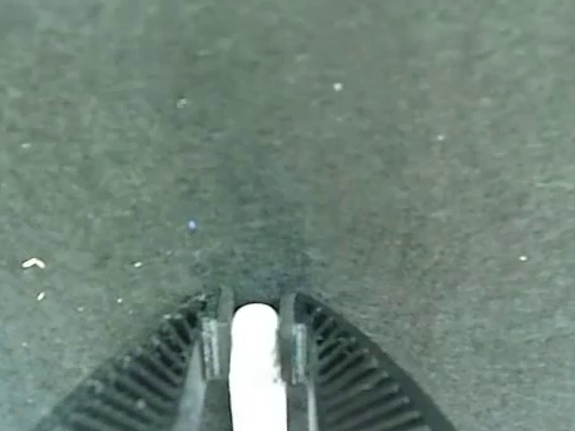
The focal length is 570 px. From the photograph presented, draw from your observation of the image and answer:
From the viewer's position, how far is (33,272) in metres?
0.14

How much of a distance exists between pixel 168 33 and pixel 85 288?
6.8 cm

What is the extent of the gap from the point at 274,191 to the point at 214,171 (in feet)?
0.04

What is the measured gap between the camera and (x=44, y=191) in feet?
0.41

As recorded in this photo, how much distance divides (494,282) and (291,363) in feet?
0.17

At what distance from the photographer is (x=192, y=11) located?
0.343 ft

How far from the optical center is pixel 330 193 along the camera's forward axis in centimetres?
12.2

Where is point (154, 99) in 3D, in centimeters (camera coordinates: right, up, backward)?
(-2.7, 2.3, -11.3)

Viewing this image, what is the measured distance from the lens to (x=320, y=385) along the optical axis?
0.10 metres

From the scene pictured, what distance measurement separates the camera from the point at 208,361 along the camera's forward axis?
0.402 ft

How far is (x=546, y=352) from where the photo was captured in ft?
0.47

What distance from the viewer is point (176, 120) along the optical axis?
11.5cm

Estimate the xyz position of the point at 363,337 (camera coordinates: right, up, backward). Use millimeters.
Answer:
(15, -24, -113)

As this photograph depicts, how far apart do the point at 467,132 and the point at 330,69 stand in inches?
1.19

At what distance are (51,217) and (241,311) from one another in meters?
0.05

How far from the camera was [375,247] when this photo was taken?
0.13 m

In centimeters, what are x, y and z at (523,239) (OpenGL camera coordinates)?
(5.1, -0.5, -12.6)

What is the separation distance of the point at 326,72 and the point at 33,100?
59 mm
